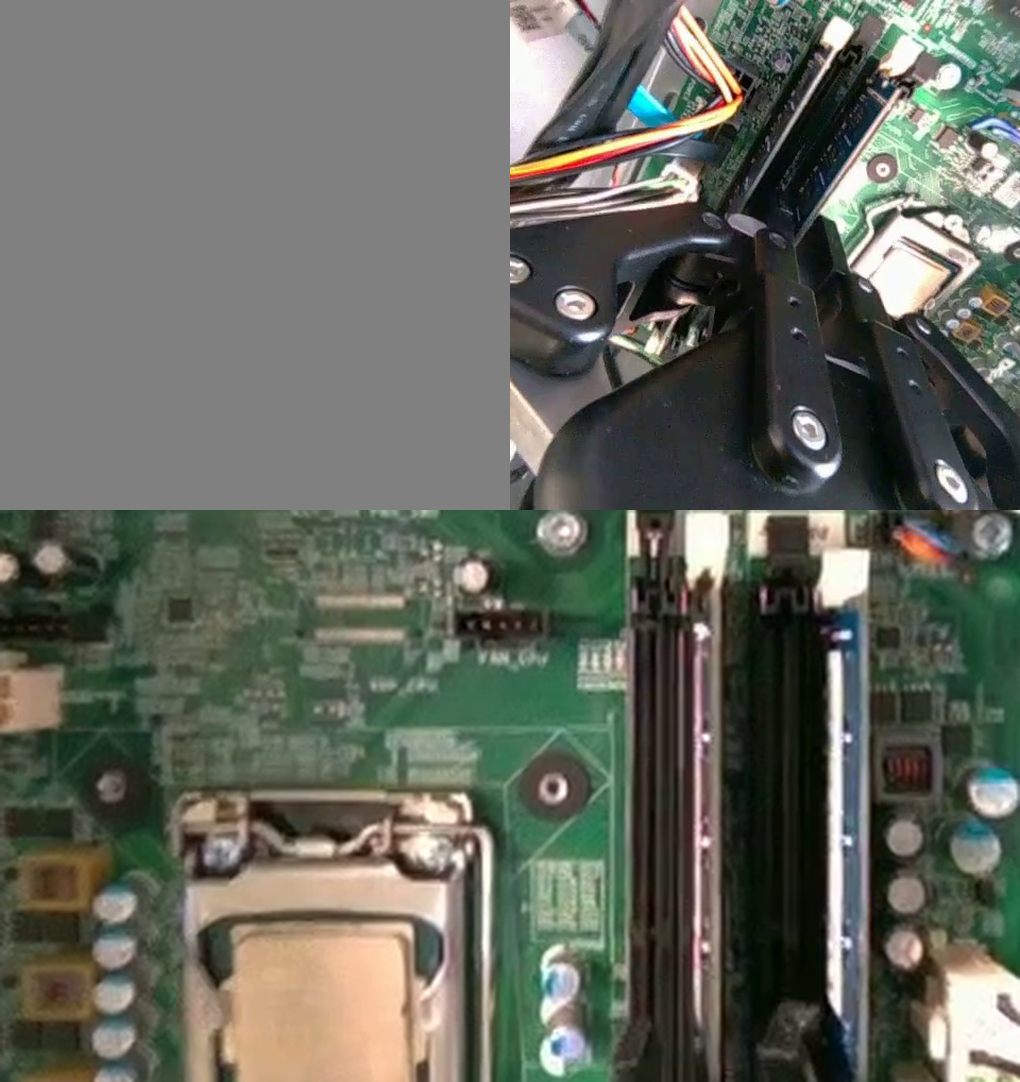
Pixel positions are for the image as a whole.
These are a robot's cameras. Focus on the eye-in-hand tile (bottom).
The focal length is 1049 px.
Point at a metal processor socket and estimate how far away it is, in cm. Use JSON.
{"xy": [323, 1025], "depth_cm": 17.3}
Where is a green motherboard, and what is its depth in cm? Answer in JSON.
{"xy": [311, 643], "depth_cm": 17.9}
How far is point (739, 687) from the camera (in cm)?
17.4
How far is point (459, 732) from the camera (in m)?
0.179
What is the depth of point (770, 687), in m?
0.170
